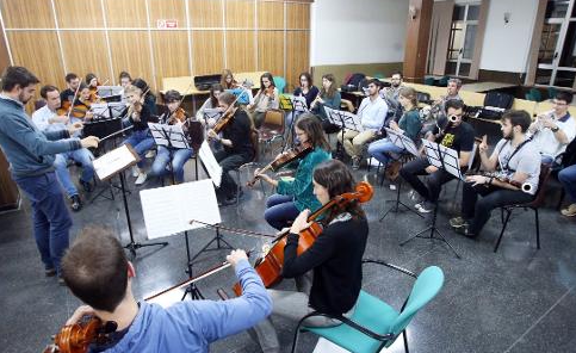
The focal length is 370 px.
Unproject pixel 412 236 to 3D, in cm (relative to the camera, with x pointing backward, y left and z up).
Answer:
(-384, -128, -62)

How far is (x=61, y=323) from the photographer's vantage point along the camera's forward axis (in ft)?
8.73

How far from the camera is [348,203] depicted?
6.39 feet

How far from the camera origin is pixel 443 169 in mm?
3971

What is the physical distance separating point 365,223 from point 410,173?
2.68 m

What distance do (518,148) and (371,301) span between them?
2300 mm

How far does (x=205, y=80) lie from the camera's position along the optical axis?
325 inches

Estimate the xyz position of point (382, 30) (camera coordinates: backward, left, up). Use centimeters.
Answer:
(-1185, -298, 461)

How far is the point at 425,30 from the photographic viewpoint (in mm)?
8048

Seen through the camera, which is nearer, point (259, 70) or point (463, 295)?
point (463, 295)

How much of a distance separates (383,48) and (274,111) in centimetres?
785

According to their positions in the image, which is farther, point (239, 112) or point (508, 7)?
point (508, 7)

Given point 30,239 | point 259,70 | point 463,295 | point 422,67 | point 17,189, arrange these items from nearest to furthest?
point 463,295 < point 30,239 < point 17,189 < point 422,67 < point 259,70

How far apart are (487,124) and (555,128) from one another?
144 inches

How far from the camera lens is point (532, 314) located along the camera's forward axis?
278 cm

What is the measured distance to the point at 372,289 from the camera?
302cm

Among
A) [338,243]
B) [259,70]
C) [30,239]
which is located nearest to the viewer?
[338,243]

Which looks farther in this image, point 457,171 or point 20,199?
point 20,199

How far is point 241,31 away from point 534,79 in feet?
25.2

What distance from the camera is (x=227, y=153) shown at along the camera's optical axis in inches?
181

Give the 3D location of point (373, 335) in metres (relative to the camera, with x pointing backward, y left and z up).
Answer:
(-1.73, -0.40, -0.74)

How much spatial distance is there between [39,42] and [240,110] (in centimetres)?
529

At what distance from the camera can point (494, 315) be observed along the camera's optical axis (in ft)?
9.06
